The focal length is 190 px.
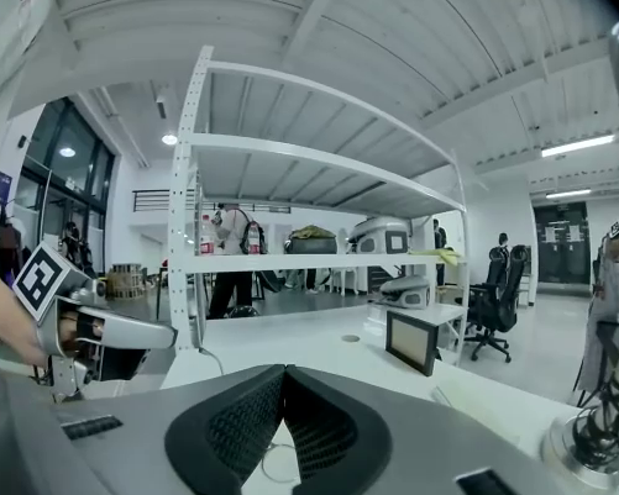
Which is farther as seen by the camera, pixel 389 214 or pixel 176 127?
pixel 176 127

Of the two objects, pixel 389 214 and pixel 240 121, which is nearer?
pixel 240 121

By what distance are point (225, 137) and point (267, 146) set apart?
0.487 feet

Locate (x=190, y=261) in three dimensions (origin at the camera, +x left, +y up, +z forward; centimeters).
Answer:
(34.4, -3.3, 47.7)

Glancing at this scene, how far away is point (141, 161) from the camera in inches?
188.04

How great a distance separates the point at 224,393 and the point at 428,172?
6.956 ft

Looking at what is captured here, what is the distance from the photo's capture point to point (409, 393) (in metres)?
0.26

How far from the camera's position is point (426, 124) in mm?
2111

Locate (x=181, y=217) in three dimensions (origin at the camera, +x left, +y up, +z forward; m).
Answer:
(0.374, 0.096, 0.475)

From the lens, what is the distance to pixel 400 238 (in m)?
1.18

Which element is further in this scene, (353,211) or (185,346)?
(353,211)

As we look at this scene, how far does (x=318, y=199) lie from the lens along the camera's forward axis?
1287 mm

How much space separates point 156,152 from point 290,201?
669.6 centimetres

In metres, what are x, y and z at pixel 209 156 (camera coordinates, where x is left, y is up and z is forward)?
(0.376, 0.366, 0.635)

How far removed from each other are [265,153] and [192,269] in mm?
469

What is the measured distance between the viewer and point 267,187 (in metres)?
1.03

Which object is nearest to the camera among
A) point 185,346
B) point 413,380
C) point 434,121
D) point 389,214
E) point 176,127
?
point 413,380

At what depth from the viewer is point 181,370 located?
0.31 m

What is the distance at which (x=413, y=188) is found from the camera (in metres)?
1.00

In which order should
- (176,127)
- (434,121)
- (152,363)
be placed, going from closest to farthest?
(152,363)
(434,121)
(176,127)

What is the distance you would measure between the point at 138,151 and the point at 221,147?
268.84 inches

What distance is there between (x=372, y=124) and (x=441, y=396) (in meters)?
1.31

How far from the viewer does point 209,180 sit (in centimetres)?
84.8
